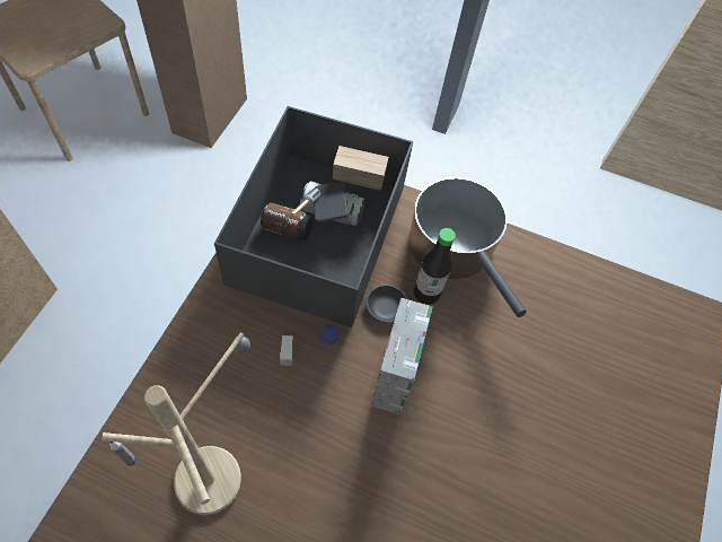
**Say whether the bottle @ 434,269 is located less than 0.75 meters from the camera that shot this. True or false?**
False

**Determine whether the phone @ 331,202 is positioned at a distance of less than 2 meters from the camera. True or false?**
True

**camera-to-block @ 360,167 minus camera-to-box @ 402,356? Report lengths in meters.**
Roughly 0.26 meters.

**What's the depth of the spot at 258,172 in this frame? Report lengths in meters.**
Estimated at 1.35 meters.

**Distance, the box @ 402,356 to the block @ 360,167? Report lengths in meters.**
Estimated: 0.46 meters.

